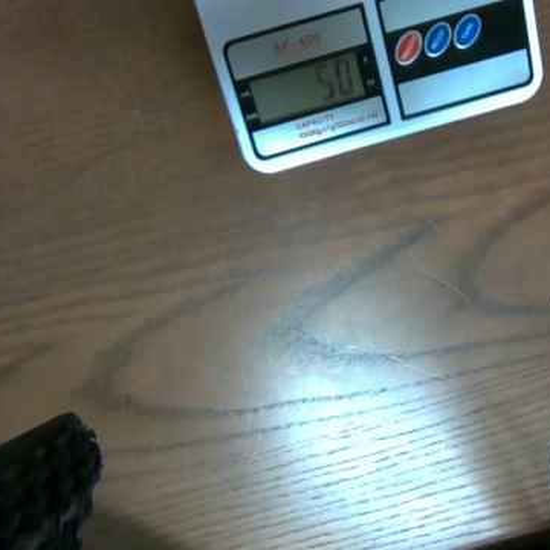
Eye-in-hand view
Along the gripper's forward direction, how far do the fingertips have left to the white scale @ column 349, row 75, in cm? 18.1
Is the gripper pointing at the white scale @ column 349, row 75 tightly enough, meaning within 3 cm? no
